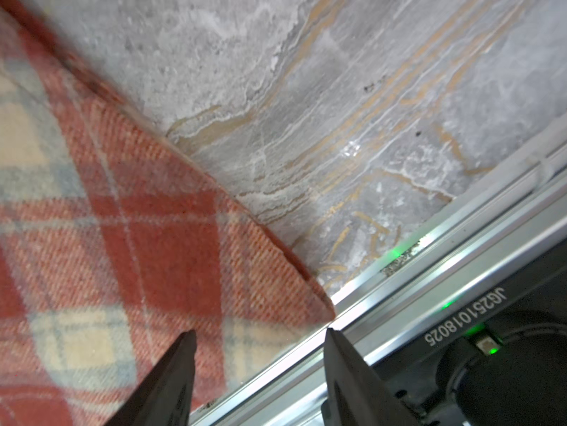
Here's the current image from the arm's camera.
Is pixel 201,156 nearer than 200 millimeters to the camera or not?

yes

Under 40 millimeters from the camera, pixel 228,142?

no

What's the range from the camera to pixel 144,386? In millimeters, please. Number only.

64

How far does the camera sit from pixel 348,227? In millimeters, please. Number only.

112

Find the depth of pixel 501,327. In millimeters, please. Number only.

122

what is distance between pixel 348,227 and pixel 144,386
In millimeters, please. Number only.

92

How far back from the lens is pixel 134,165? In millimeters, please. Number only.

87

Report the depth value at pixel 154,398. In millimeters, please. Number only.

60

